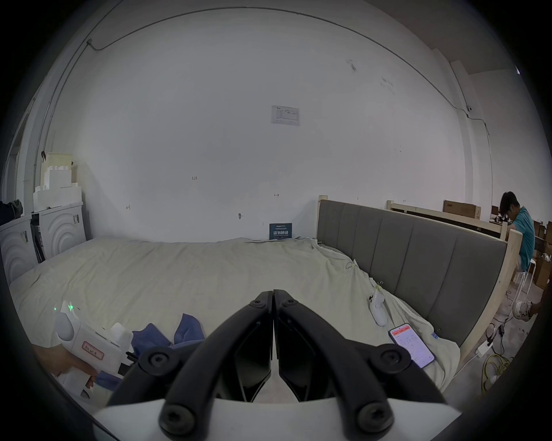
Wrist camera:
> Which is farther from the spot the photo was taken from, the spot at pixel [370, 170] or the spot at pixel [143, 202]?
spot at pixel [370, 170]
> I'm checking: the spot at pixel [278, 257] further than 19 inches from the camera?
Yes.
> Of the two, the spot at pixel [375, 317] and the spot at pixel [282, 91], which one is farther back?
spot at pixel [282, 91]
